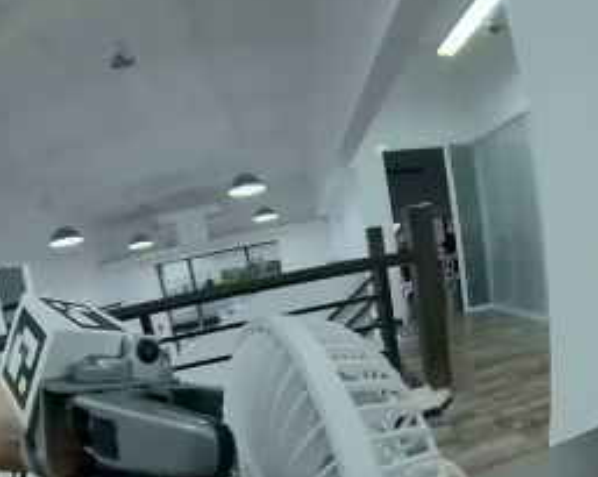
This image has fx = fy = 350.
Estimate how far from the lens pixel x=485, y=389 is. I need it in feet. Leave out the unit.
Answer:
7
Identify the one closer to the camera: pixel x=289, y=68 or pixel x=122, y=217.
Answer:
pixel x=289, y=68
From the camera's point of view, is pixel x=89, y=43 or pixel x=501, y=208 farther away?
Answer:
pixel x=501, y=208
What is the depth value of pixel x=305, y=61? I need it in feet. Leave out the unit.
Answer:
14
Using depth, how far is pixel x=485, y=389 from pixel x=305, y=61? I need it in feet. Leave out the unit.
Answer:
14
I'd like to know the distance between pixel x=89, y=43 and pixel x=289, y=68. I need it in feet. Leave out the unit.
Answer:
7
